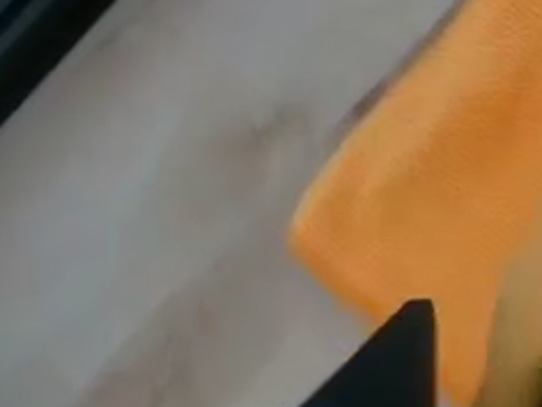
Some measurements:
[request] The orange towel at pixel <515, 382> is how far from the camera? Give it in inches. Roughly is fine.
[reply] 3 in
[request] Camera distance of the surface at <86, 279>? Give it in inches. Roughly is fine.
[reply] 10 in
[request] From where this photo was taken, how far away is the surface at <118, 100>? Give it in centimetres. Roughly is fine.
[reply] 26 cm
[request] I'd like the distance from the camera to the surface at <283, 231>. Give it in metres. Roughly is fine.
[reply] 0.22 m
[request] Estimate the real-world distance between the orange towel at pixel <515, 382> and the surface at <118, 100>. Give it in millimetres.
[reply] 202 mm
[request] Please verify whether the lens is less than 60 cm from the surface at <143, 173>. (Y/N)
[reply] Y
